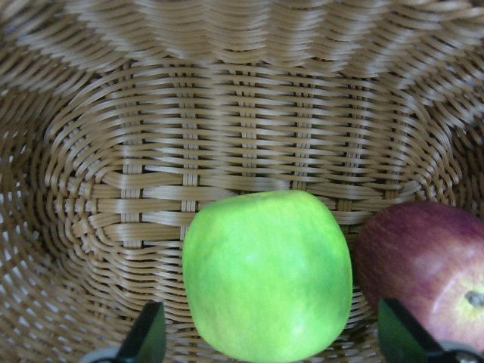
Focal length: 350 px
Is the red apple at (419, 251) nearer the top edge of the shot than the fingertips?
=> yes
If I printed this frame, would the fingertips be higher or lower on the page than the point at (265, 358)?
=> higher
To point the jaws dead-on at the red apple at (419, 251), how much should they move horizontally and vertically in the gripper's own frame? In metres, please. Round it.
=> 0.07m right; 0.02m up
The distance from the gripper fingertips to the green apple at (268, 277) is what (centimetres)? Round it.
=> ~2cm
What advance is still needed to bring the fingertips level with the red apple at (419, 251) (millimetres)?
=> ~13mm
